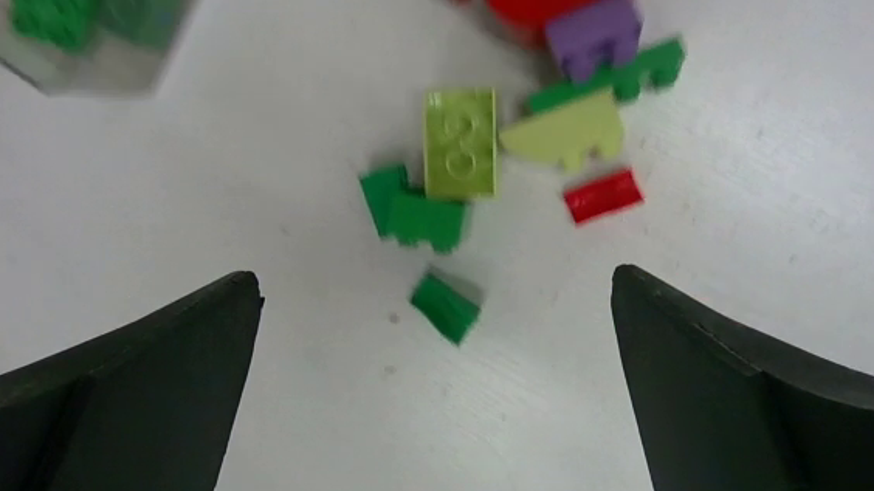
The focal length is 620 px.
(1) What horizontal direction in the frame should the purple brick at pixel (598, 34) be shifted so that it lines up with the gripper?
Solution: left
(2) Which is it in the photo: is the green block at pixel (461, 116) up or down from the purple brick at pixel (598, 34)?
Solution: down
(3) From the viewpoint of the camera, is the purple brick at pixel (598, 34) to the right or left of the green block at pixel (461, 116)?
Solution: right
